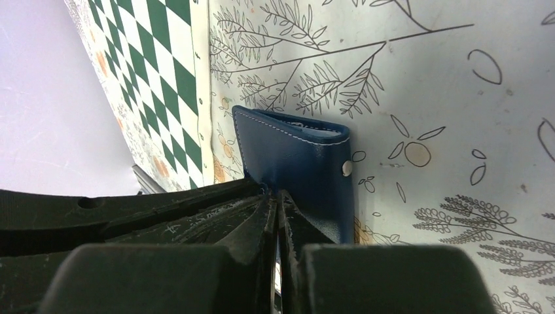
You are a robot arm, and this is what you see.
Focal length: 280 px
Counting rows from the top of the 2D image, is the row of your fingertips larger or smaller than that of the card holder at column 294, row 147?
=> larger
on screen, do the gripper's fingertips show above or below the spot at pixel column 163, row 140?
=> below
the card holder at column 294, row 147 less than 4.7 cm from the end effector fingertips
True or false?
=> true
